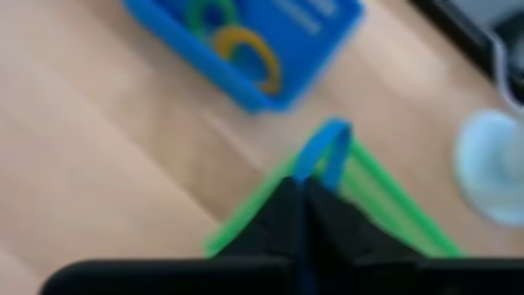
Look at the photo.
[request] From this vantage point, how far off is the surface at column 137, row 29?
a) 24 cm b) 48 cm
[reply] a
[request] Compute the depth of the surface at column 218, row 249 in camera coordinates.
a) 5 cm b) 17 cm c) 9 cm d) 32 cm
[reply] b
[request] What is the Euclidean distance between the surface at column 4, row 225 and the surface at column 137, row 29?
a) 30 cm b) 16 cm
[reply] b
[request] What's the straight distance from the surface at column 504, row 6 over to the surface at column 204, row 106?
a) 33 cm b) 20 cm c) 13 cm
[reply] a
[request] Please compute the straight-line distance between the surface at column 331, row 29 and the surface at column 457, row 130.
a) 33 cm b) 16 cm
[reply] b
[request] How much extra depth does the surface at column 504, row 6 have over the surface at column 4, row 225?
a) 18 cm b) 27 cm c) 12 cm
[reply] c
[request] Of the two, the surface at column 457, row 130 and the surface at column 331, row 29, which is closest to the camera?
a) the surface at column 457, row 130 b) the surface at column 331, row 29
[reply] b
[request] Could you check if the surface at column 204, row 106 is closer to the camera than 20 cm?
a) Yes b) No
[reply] b
